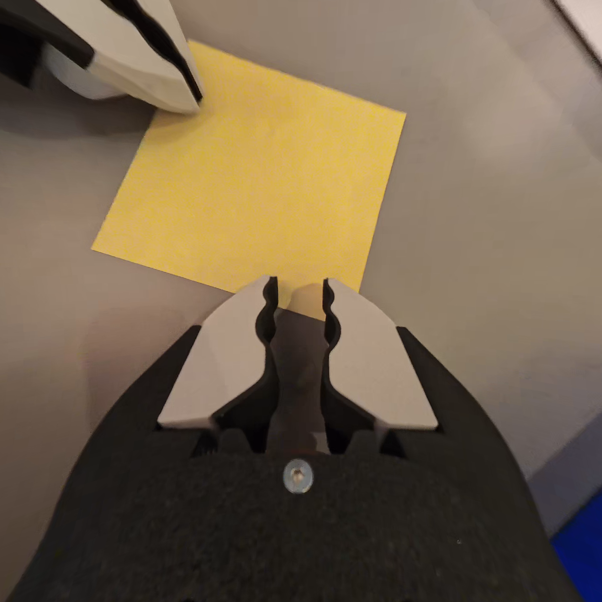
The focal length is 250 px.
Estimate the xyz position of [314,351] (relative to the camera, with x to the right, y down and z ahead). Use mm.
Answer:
(8, 29, 147)

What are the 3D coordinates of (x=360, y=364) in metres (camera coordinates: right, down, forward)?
(0.018, 0.020, 0.078)

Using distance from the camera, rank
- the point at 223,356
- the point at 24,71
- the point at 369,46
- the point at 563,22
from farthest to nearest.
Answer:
the point at 563,22 > the point at 369,46 > the point at 24,71 > the point at 223,356

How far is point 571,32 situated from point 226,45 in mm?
276

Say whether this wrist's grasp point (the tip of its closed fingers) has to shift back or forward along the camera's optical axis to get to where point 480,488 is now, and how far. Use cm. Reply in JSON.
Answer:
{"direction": "back", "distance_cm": 9.2}

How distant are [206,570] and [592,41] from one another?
385 mm

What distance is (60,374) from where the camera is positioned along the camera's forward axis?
0.131 metres

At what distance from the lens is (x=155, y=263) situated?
5.71 inches

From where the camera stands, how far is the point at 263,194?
15.8cm

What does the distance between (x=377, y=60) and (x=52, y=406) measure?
0.973 feet

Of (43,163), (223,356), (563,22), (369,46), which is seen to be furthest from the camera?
(563,22)

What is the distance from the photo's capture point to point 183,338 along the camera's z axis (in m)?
0.086

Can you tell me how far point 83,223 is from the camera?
14.4 centimetres

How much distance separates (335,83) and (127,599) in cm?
24.4

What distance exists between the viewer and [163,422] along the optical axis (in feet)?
0.202

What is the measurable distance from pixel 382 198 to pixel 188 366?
15.4cm

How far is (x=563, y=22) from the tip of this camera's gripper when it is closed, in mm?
312

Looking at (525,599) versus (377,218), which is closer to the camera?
(525,599)

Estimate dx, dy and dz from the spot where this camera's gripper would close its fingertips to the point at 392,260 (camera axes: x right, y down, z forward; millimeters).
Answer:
(59, -15, 18)

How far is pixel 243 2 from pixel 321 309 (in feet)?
0.726

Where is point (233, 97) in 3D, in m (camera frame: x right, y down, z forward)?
(-0.045, -0.133, 0.166)

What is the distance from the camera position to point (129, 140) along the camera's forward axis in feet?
0.504

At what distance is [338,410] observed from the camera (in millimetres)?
70

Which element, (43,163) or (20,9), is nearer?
(20,9)

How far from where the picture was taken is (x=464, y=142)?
0.180 m

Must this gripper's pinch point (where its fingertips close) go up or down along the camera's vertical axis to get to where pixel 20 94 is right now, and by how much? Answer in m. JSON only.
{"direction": "up", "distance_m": 0.112}

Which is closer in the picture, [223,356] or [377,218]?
[223,356]
